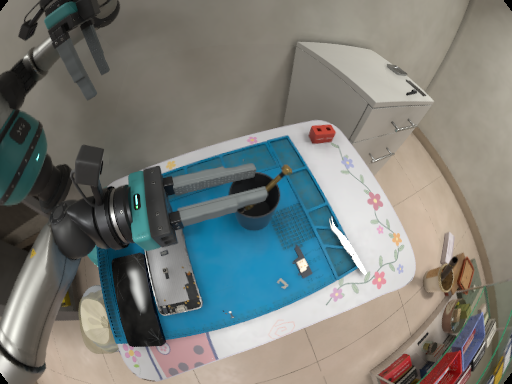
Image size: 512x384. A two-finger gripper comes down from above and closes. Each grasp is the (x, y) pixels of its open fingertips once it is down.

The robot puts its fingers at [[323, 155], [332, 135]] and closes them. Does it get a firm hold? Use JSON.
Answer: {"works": false, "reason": "slips"}

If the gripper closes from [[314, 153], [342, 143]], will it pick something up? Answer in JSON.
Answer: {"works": false, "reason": "misses"}

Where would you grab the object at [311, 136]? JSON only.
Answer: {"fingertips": [[304, 138], [336, 135]]}

